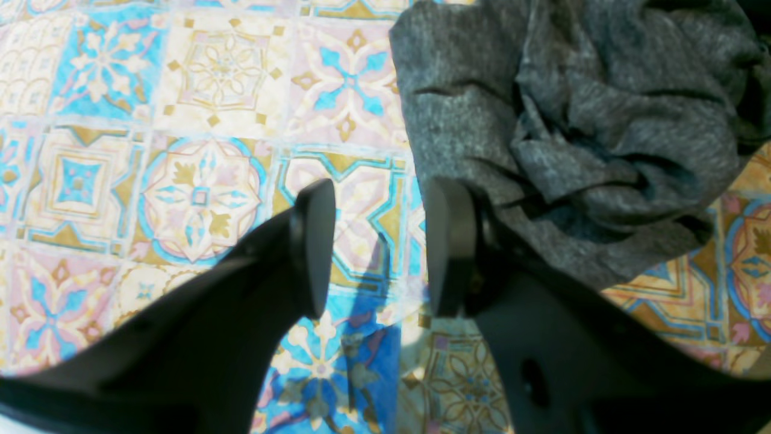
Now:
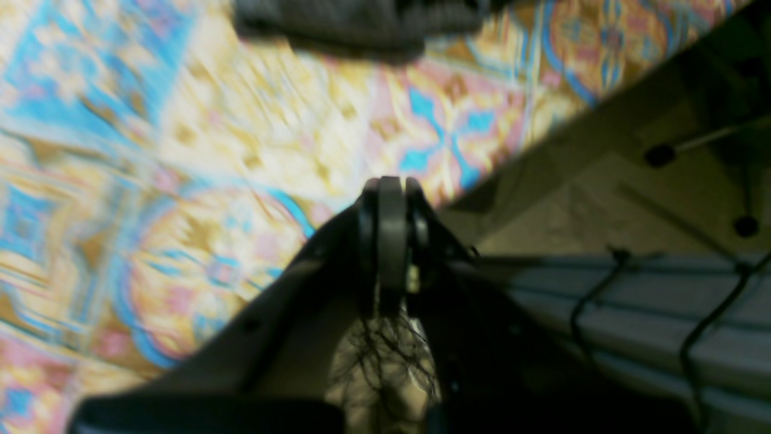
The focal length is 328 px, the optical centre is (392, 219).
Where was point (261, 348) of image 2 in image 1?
on the gripper
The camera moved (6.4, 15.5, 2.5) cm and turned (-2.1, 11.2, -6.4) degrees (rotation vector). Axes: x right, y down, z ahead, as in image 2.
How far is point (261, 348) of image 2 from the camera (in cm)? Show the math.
In image 1: it moves with the camera, so can't triangulate
Depth ≈ 5.5 cm
